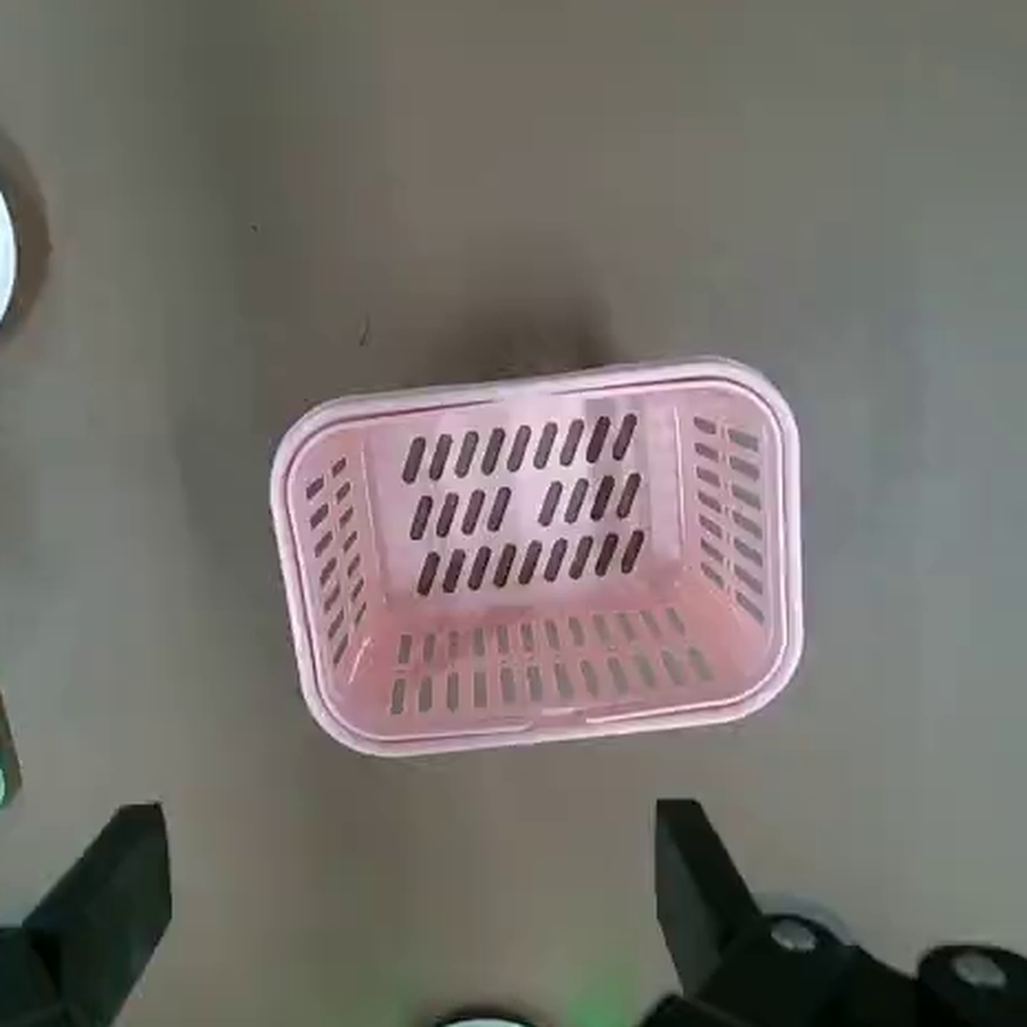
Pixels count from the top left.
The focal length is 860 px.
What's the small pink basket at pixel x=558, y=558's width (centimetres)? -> 27.6 centimetres
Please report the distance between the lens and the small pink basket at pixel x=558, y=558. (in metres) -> 0.612 metres
